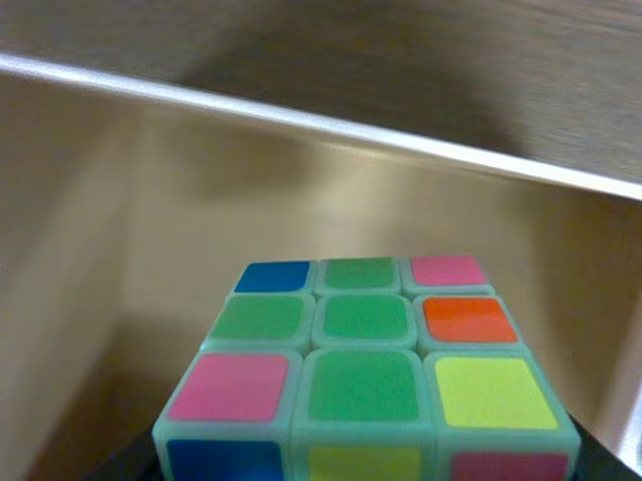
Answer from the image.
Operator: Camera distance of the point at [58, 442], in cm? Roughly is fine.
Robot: Its depth is about 19 centimetres.
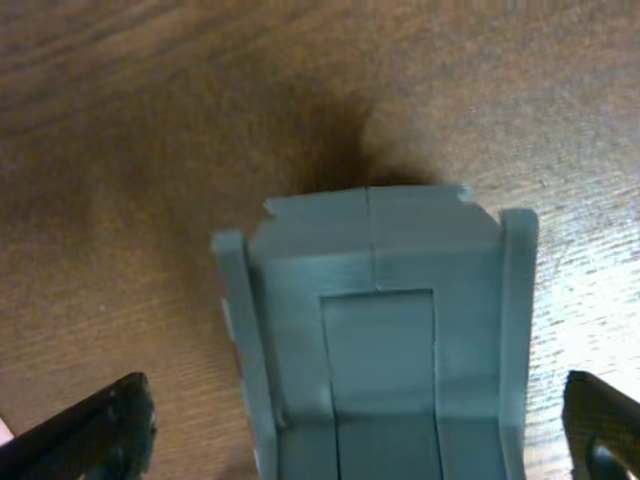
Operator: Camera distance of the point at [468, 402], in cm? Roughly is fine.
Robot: Its depth is about 7 centimetres.
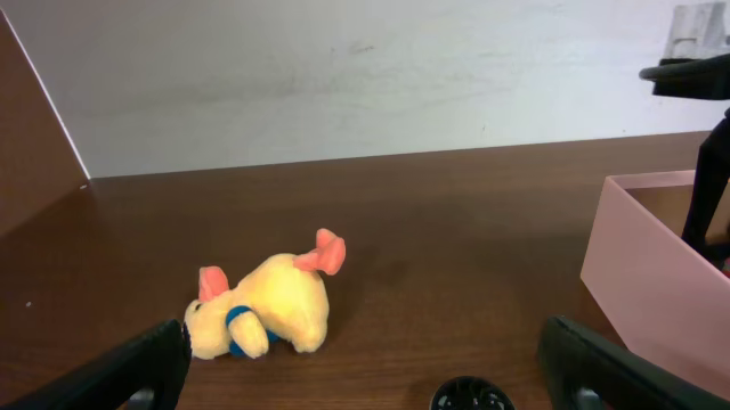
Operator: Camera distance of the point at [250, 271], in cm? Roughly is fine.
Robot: Its depth is about 39 centimetres.
